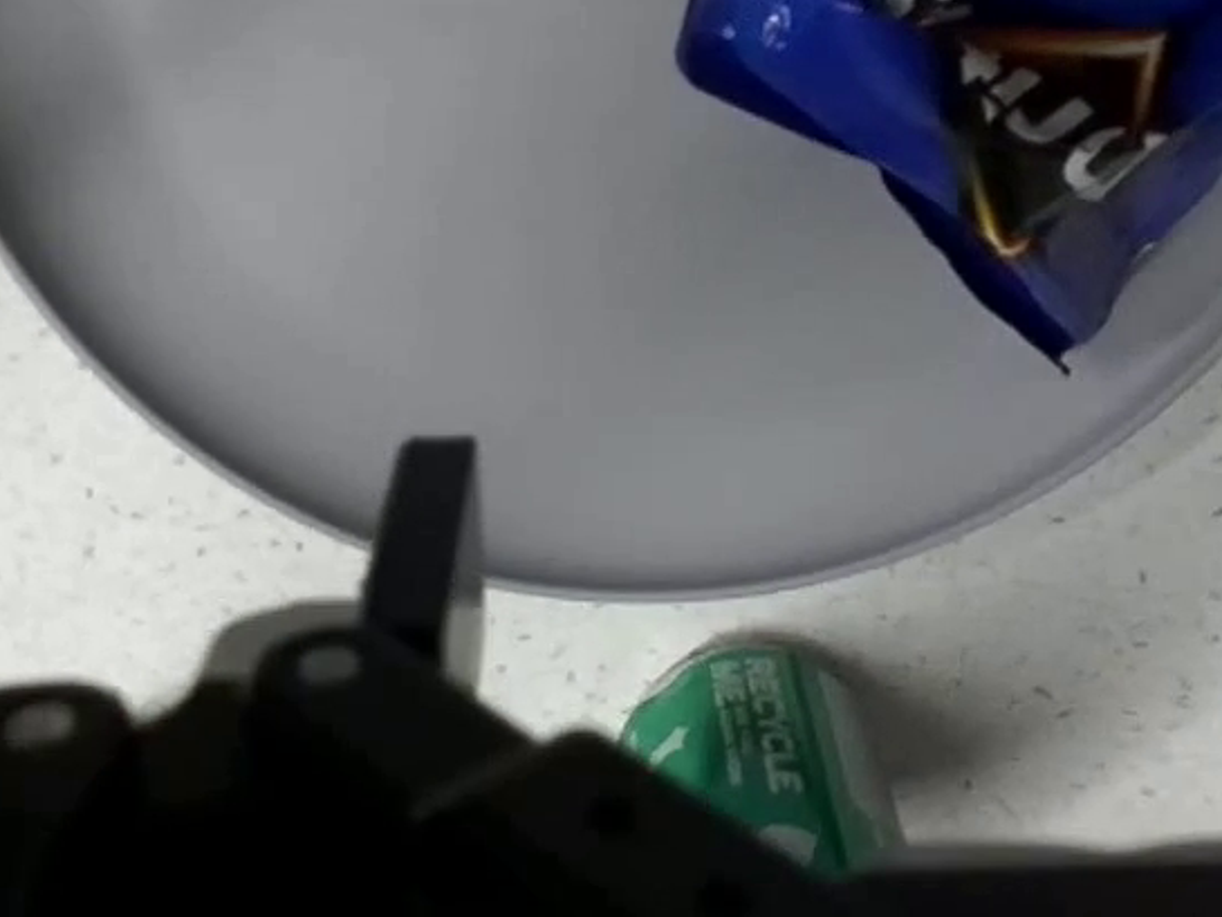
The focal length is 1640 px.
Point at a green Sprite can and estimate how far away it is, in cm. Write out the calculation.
Position in the image: (743, 723)
Opposite edges: (670, 671), (895, 814)
Apparent size = sqrt((895 - 670)^2 + (814 - 671)^2) = 267 px
Actual size: about 5.6 cm
Depth = focal length * actual size / apparent size = 1640 * 5.6 / 267 = 34.4 cm
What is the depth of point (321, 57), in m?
0.298
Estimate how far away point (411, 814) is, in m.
0.095
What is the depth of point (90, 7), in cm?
29.1
